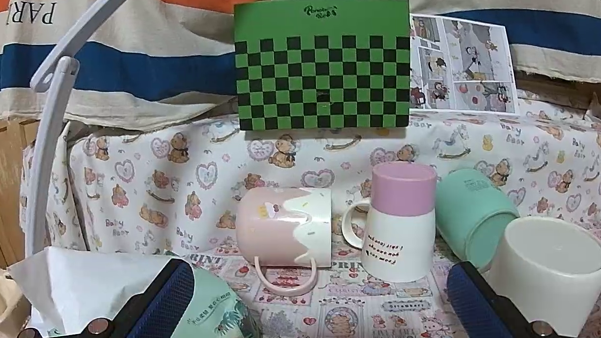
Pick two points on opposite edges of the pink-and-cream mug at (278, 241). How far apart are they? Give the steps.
Physical size: about 9.1 cm
Edge pixels: (237, 241), (331, 241)
Apparent size = 331 - 237 = 94 px
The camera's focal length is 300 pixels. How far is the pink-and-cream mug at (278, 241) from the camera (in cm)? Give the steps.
Depth = focal length * physical size / apparent size = 300 * 9.1 / 94 = 29.0 cm
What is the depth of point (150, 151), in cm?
33.4
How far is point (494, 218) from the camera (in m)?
0.257
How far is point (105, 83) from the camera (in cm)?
29.6
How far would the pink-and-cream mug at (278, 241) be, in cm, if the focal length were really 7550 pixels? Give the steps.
Depth = focal length * physical size / apparent size = 7550 * 9.1 / 94 = 730.9 cm
